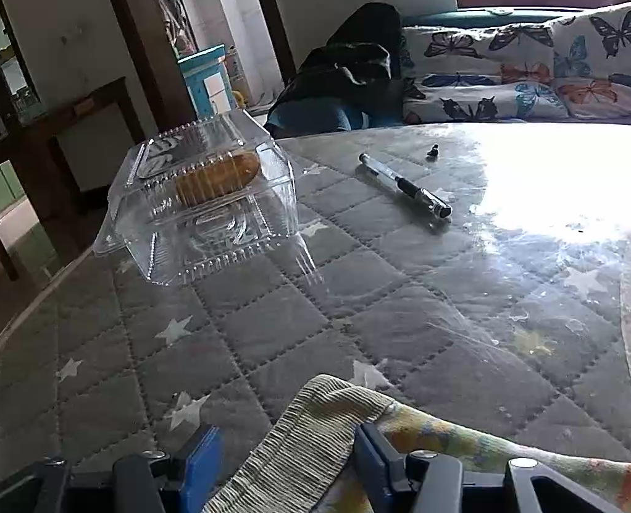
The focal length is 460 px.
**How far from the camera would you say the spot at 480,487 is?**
Depth: 8.9 centimetres.

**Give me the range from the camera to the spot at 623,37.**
Depth: 132.8 centimetres.

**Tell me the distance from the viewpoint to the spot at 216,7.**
The camera is 369.5 centimetres from the spot at 216,7.

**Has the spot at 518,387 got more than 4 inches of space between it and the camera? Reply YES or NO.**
YES

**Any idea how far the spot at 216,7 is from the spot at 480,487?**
It's about 439.8 centimetres.

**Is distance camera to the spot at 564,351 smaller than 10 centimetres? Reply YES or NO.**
NO

